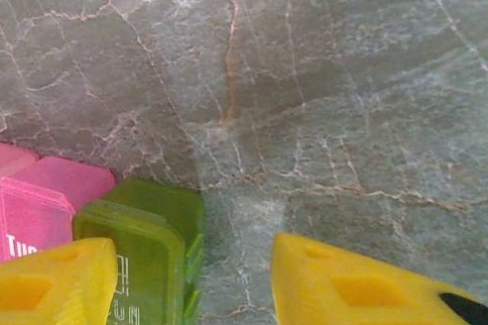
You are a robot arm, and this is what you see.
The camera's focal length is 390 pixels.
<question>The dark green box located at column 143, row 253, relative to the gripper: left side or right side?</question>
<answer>left</answer>
